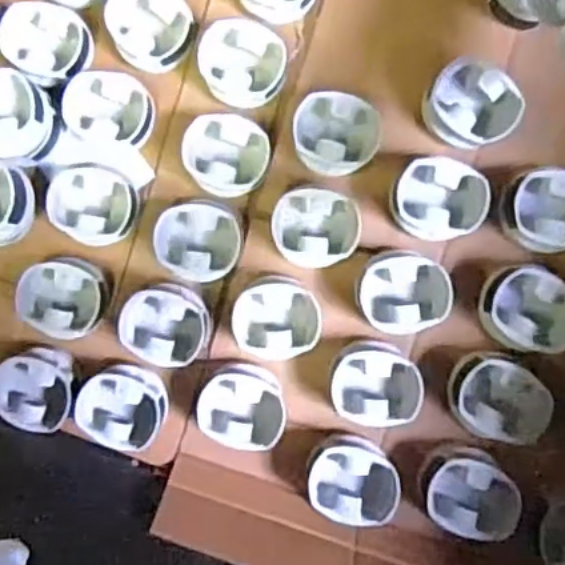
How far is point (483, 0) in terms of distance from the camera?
0.681 m

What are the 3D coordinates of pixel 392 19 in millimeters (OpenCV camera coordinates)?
(100, -241, 691)

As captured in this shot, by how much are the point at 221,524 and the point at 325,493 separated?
0.097 m

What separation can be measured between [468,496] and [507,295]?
17.6 cm

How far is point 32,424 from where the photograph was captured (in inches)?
26.47

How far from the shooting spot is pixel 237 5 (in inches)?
27.10

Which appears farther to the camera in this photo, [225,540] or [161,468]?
[161,468]

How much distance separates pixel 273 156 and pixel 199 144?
0.074m

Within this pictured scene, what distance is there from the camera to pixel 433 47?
69.2 cm

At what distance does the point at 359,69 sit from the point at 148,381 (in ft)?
1.137

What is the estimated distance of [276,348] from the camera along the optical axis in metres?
0.681

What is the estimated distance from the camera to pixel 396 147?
69.1 centimetres

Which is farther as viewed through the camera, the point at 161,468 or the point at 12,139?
the point at 161,468

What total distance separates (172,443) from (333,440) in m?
0.148

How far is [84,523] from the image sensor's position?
0.641 metres

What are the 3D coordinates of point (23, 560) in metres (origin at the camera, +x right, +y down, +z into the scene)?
(-0.101, 0.108, 0.293)

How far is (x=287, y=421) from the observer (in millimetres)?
667

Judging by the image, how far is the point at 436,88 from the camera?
674mm

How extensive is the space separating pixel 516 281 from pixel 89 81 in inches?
16.56

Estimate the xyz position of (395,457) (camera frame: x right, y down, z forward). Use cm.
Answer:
(9.9, 15.7, 71.2)
